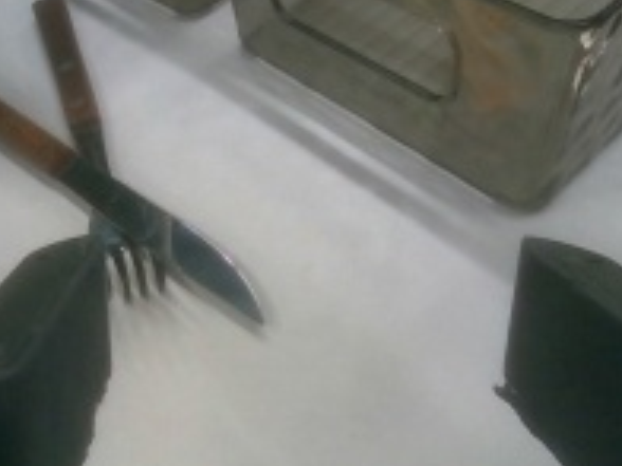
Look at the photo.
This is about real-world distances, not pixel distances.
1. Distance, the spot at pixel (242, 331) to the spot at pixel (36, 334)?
14.7 centimetres
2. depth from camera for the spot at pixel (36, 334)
7.1 centimetres
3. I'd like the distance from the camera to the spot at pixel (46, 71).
30.4 centimetres
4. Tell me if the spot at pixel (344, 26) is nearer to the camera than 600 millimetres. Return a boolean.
True
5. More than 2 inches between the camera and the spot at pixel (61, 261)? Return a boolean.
True
